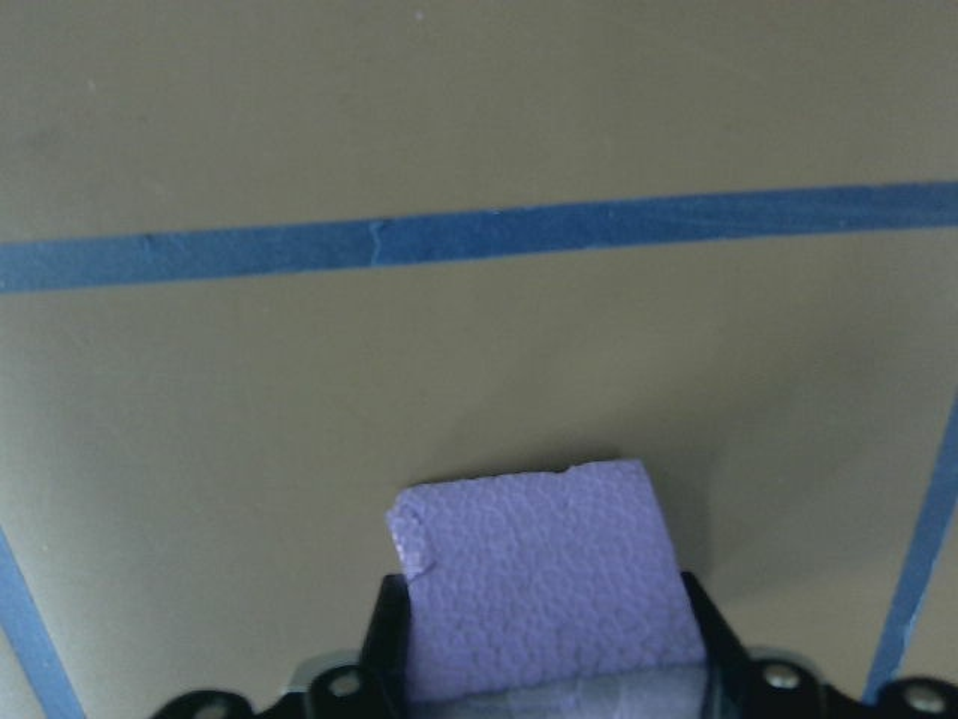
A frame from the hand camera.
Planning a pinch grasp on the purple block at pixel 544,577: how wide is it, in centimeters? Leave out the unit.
5.3
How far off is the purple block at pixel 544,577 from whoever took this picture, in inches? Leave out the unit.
5.4
